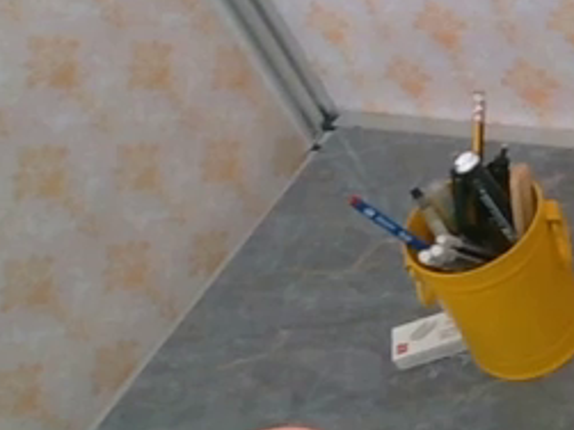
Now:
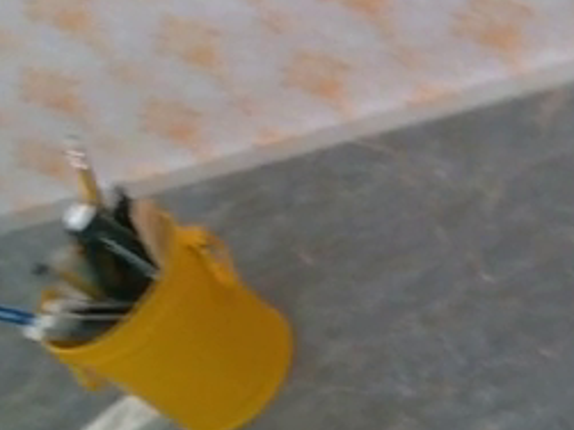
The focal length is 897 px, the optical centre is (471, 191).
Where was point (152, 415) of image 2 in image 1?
[454, 339]
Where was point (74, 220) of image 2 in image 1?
[459, 162]
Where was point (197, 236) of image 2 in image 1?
[554, 212]
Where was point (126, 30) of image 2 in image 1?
out of view
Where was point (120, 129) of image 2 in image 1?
[483, 76]
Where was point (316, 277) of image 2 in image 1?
out of view
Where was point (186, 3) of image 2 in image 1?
out of view
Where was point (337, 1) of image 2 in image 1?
out of view
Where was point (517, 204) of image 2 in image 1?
out of view
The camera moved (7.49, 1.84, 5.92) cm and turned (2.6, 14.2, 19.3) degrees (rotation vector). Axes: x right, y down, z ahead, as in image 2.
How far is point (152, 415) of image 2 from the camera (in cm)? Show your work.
Same point in image 1: (454, 339)
Lens distortion: small
Without the rotation = (454, 339) rotated by (-2.6, -14.2, -19.3) degrees = (289, 421)
Disparity in x = 289 - 152 = 137 px
Pixels from centre = 289 - 471 = -182 px
Depth = (focal length · move right - pixels from centre · move ahead) / disparity = (897 · 7.49 - (-182) · 5.92) / 137 = (6718.53 - (-1077.44)) / 137 = 7795.97 / 137 = 56.9 cm
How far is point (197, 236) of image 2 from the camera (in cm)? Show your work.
Same point in image 1: (554, 212)
Lens distortion: small
Without the rotation = (554, 212) rotated by (-2.6, -14.2, -19.3) degrees = (344, 261)
Disparity in x = 344 - 197 = 147 px
Pixels from centre = 344 - 471 = -127 px
Depth = (focal length · move right - pixels from centre · move ahead) / disparity = (897 · 7.49 - (-127) · 5.92) / 147 = (6718.53 - (-751.84)) / 147 = 7470.37 / 147 = 50.8 cm
